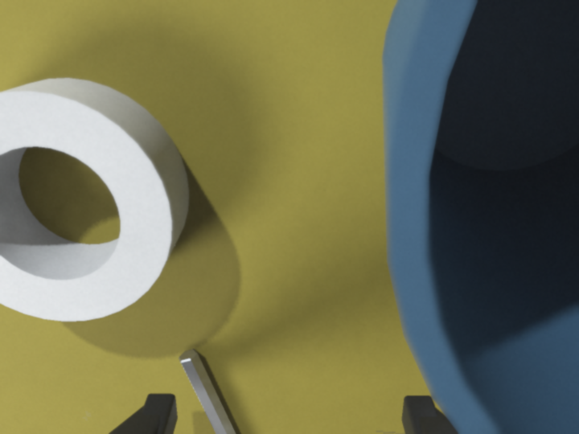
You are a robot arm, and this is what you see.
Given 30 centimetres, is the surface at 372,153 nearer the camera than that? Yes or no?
yes

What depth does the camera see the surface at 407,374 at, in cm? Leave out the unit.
15.2

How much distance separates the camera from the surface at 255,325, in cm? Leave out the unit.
14.6

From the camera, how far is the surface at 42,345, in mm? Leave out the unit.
150

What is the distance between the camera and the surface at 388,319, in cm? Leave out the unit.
14.4

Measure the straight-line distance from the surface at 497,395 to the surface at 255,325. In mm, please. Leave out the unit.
100

